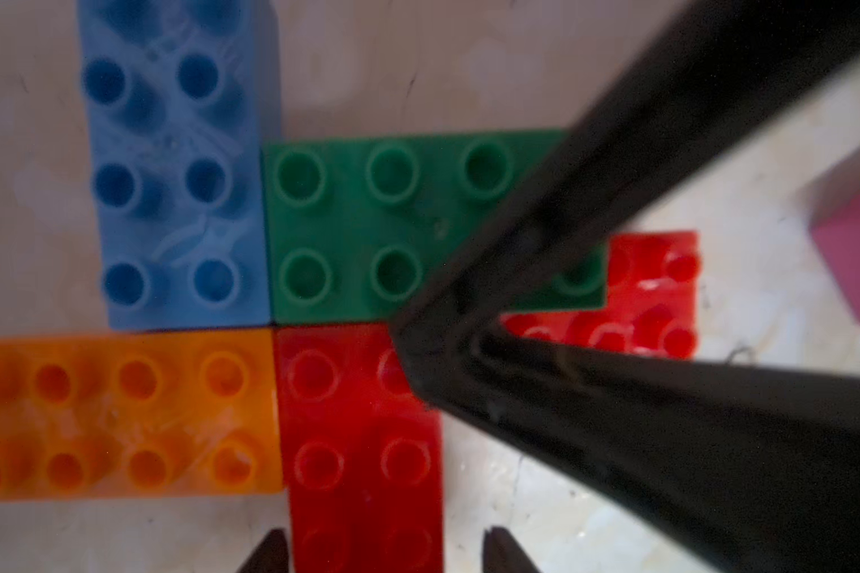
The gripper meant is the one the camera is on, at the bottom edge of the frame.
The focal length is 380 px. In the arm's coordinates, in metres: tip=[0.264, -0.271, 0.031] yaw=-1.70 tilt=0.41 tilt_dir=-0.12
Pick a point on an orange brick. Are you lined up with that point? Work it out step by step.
Orange brick: pixel (98, 416)
Spot straight below the gripper: (384, 551)
Gap right in the image ≈ -0.055 m
Gap up in the image ≈ 0.037 m
Image right, in the arm's axes = (cos(yaw), sin(yaw)) = (cos(-1.70), sin(-1.70)) = (-0.129, -0.992)
Image up, in the arm's axes = (-sin(yaw), cos(yaw)) = (0.992, -0.129)
Move = gap right × image right + gap up × image up = -0.055 × (-0.129, -0.992) + 0.037 × (0.992, -0.129) = (0.044, 0.050) m
Target = tip + move = (0.264, -0.271) + (0.044, 0.050) = (0.308, -0.221) m
Distance to move = √(0.044² + 0.050²) = 0.067 m
Lined up (within 0.02 m)? 0.067 ≥ 0.02, so no
